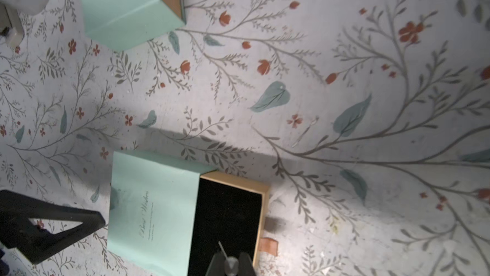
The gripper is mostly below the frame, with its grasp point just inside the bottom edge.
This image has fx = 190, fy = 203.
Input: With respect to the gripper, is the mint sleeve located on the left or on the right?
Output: left
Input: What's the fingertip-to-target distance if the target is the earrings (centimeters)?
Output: 1.3 cm
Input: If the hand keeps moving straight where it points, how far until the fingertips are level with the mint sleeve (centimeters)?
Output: 5.9 cm
